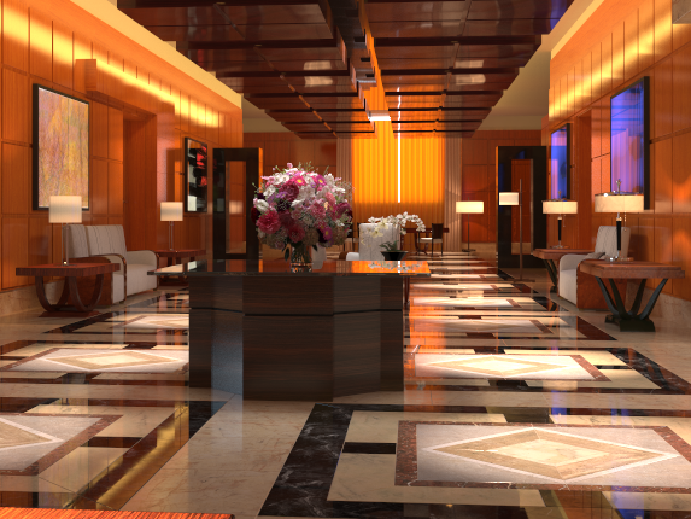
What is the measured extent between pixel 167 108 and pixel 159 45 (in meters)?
1.18

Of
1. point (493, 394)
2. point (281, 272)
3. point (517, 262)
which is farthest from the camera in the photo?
point (517, 262)

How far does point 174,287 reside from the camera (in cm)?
1575

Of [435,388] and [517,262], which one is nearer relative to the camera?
[435,388]

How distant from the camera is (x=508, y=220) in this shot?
2199cm

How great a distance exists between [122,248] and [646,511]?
1152cm

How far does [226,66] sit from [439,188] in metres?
18.3

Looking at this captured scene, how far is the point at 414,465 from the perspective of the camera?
460 cm

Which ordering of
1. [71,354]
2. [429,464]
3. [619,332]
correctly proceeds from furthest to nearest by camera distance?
[619,332] > [71,354] > [429,464]

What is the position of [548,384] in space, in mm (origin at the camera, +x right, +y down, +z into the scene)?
(1270, 781, 6827)

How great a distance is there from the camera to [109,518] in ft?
6.06

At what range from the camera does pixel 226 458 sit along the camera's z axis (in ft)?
15.4

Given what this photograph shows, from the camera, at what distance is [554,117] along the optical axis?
1953cm

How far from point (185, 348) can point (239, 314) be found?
7.70 feet

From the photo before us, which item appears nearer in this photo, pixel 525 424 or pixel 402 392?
pixel 525 424

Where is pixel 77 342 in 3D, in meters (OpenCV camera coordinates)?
(-2.25, 0.69, 8.92)

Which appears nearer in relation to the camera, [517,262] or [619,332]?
[619,332]

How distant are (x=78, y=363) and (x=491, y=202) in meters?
26.8

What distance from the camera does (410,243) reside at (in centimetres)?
3365

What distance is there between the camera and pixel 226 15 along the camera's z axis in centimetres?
1181

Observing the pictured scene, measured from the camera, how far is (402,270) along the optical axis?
612cm

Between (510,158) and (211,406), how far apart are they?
16735 mm

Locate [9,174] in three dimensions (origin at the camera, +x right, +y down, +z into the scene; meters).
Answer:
(-3.64, -0.92, 11.37)
